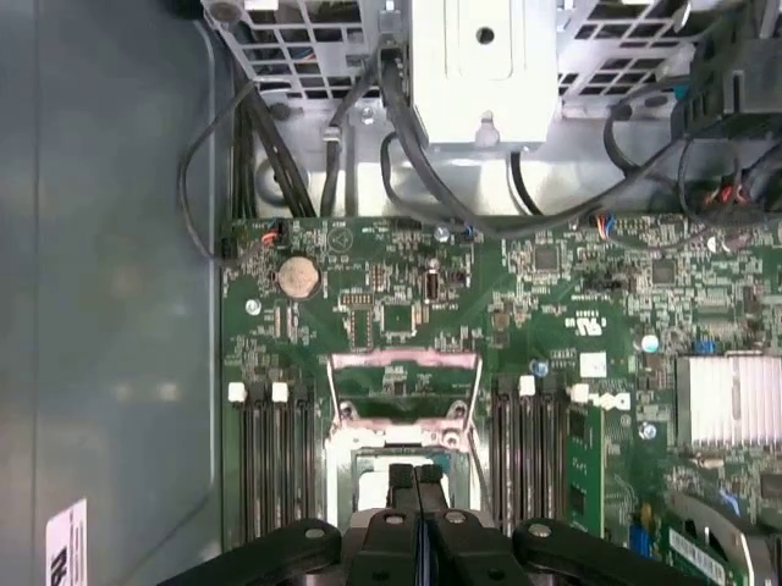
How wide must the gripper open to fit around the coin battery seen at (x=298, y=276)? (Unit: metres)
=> roughly 0.021 metres
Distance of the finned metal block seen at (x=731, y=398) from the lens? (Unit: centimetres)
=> roughly 22.7 centimetres
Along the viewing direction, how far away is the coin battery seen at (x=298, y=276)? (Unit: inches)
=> roughly 9.3 inches
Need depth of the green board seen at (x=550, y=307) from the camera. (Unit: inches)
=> roughly 9.4 inches
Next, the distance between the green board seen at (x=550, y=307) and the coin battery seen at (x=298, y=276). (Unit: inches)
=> roughly 4.9 inches
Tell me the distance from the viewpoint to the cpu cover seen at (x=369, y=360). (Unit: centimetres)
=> roughly 23.9 centimetres
